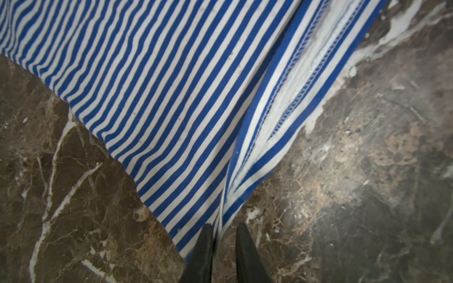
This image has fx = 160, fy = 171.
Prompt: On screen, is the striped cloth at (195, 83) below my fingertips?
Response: no

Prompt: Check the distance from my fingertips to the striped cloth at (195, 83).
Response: ~3.8 in

